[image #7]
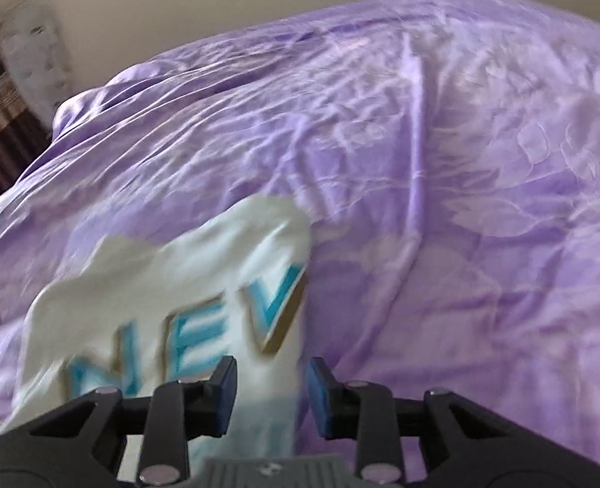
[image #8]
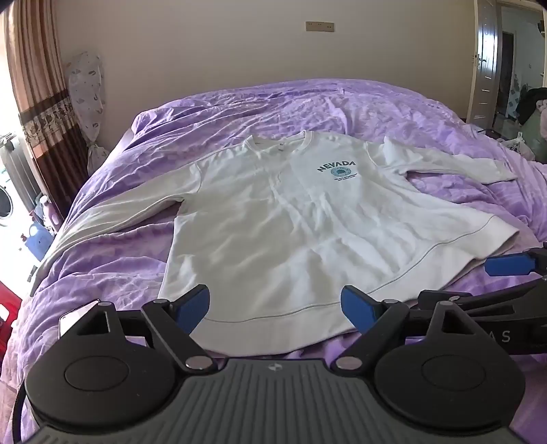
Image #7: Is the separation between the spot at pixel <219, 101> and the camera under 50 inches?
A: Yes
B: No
A
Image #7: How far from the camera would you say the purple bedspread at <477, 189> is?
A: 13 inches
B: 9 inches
A
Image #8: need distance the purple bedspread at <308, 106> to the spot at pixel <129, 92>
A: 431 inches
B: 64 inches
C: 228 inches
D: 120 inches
B
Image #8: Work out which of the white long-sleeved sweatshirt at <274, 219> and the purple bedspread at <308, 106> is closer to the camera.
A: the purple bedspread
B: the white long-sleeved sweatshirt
B
